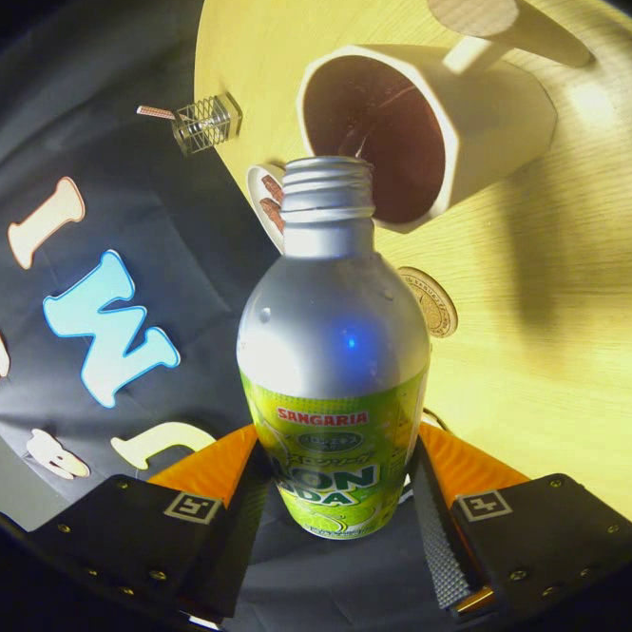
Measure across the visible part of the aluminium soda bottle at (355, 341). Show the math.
Actual size ≈ 5.8 cm
Edges: (240, 370), (425, 324)
Size in the image = √((425 − 240)² + (370 − 324)²) = 191 px
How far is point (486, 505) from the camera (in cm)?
6.3
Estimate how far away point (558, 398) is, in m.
0.235
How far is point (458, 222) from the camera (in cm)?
22.8
